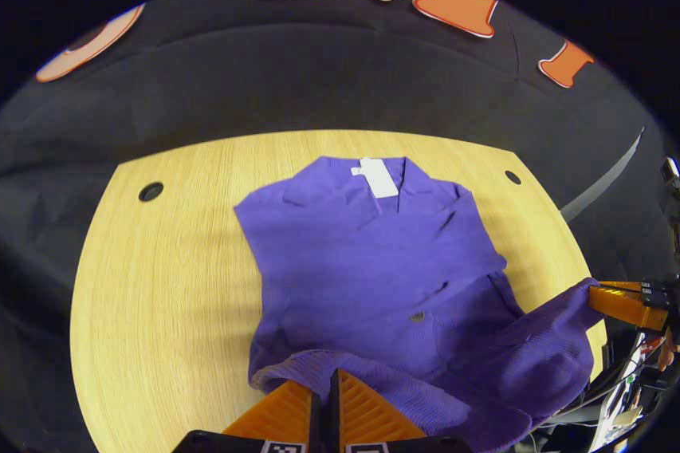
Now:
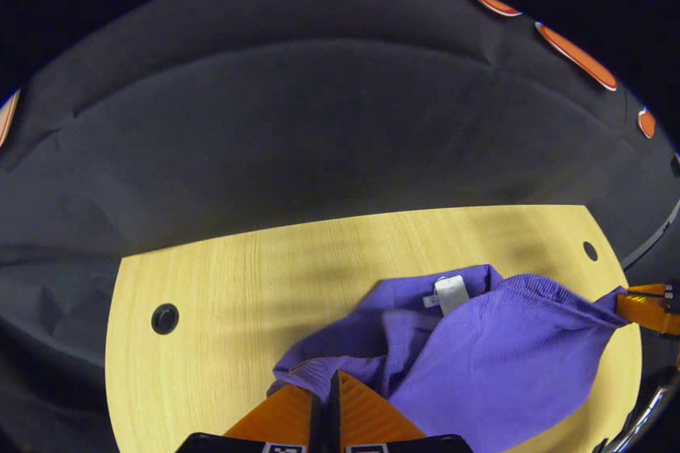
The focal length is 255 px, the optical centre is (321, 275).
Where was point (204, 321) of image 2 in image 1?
[183, 194]
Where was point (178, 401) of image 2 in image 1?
[147, 253]
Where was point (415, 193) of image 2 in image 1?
[348, 113]
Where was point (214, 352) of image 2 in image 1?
[187, 212]
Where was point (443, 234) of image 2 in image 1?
[373, 147]
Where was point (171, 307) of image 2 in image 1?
[157, 184]
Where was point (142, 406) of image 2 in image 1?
[112, 267]
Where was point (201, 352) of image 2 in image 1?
[176, 213]
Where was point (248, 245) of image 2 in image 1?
[225, 148]
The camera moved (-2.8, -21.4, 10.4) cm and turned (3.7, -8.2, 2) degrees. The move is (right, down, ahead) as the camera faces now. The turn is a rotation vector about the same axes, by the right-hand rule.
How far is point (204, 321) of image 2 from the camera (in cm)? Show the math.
In image 1: (183, 194)
Lens distortion: too large to triangulate
Estimated depth ≈ 34.4 cm
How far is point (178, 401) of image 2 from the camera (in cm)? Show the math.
In image 1: (147, 253)
Lens distortion: too large to triangulate
Estimated depth ≈ 28.5 cm
